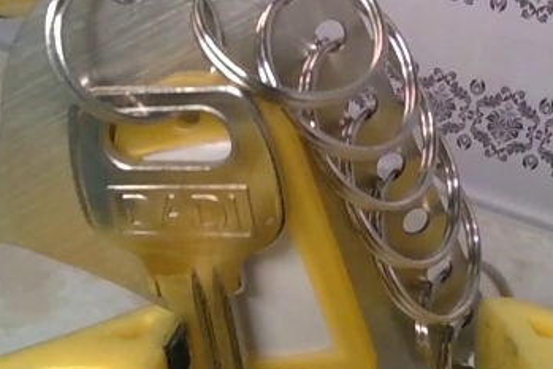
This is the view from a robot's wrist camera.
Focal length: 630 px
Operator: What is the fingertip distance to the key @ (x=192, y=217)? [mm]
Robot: 31
